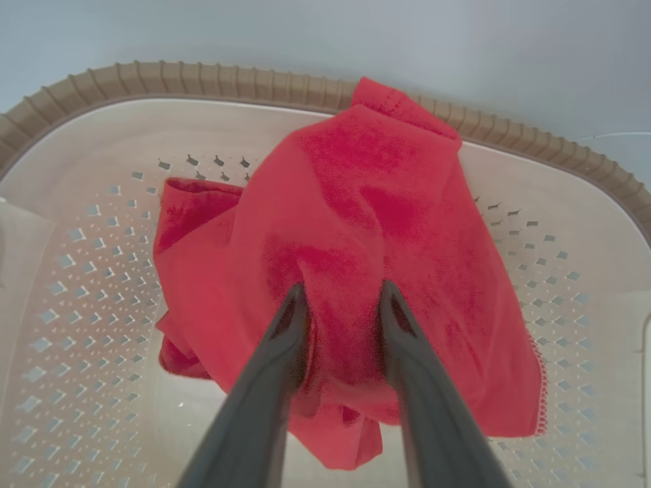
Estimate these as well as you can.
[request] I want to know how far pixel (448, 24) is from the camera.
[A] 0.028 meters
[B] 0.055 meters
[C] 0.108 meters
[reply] [C]
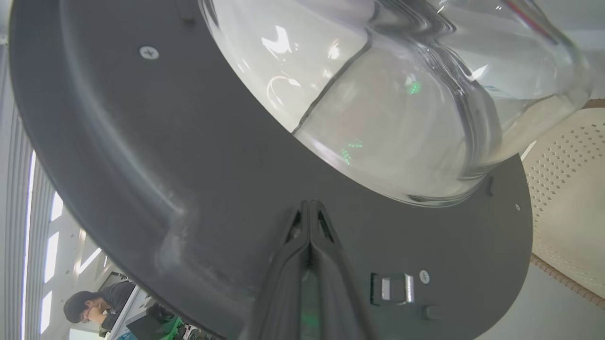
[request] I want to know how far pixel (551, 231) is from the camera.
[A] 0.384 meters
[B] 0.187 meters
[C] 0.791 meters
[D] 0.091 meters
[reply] [A]
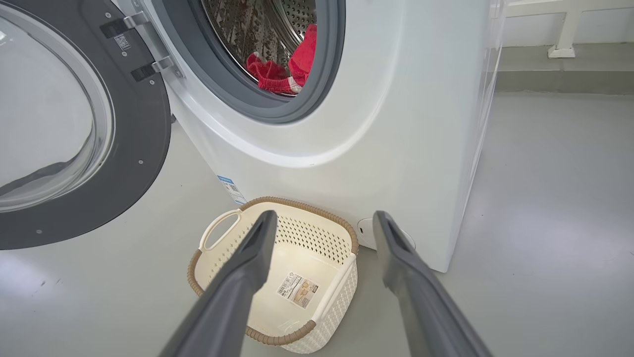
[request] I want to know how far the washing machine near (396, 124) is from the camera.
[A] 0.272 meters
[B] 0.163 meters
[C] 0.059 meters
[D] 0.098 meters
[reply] [A]
